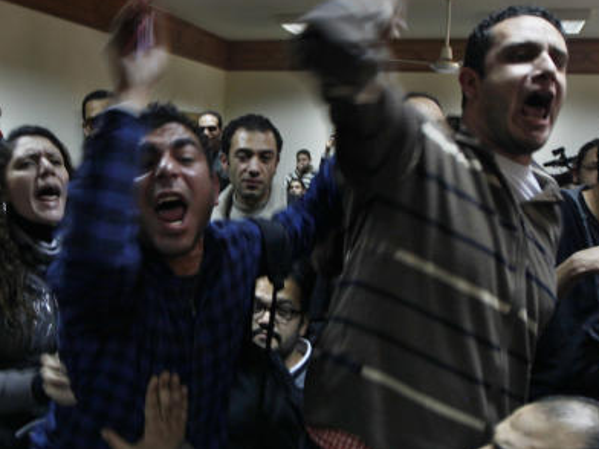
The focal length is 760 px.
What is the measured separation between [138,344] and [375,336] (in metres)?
0.44

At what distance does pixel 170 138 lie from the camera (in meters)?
1.55

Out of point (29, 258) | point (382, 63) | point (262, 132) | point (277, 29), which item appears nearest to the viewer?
point (382, 63)

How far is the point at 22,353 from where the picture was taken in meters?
1.80

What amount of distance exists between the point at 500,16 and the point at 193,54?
352 inches

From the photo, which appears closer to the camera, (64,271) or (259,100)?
(64,271)

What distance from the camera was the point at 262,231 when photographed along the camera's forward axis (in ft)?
5.13

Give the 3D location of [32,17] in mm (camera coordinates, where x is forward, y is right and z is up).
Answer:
(6802, -2341, 1791)

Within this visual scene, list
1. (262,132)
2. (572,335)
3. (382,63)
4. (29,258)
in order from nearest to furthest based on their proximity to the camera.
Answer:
(382,63), (572,335), (29,258), (262,132)

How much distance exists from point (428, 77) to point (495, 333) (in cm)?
972

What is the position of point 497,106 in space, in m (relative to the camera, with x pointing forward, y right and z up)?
(1.51, 0.38, 0.22)

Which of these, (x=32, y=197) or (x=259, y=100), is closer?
(x=32, y=197)

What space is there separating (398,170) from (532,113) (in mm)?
342

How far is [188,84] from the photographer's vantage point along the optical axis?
10.1 meters

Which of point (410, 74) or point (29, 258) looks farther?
point (410, 74)

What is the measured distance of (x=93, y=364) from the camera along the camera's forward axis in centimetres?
139

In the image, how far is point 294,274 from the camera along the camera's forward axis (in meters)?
1.88

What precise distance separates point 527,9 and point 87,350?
1.11 meters

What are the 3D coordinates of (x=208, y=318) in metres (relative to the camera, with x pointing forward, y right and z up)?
(1.44, -0.18, -0.18)

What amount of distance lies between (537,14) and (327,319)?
0.75 m

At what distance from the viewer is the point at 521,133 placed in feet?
4.86

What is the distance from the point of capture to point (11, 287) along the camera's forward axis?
1.82m

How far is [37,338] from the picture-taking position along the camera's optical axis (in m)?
1.82
